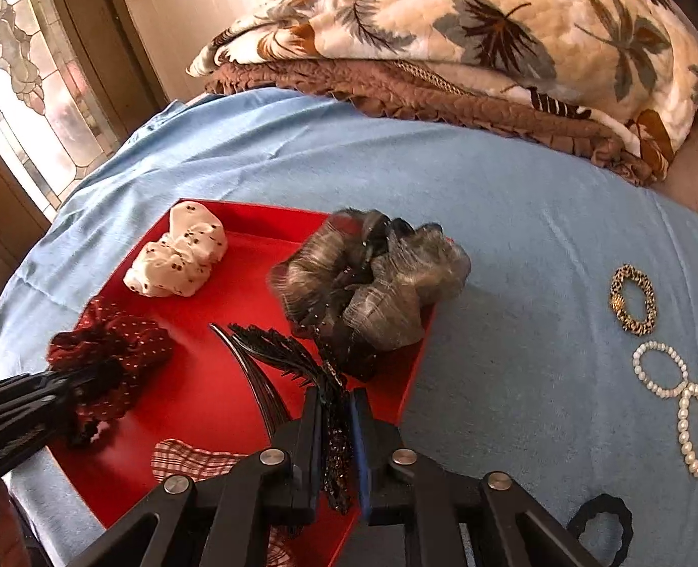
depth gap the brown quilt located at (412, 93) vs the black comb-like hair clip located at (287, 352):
8.7 in.
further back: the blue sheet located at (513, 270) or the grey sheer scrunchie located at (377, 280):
The blue sheet.
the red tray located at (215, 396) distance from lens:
6.4 in.
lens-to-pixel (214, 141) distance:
15.7 in.
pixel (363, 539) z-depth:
4.4 in.
